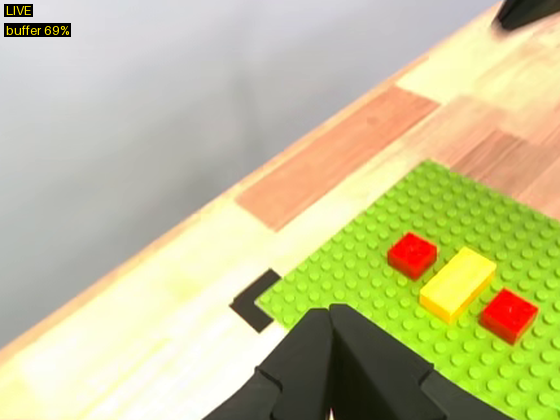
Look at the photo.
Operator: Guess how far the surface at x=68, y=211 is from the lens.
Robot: 1.065 metres
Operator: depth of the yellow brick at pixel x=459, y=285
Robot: 0.426 metres
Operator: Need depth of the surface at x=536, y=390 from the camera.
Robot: 0.370 metres
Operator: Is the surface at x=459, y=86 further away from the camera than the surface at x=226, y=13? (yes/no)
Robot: No
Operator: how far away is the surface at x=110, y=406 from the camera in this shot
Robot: 0.418 metres
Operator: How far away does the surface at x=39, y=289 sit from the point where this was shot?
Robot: 1.102 metres
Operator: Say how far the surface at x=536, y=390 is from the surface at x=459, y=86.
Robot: 0.418 metres
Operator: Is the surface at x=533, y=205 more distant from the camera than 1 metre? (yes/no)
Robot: No
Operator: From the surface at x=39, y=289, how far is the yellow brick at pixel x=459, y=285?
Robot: 0.962 metres
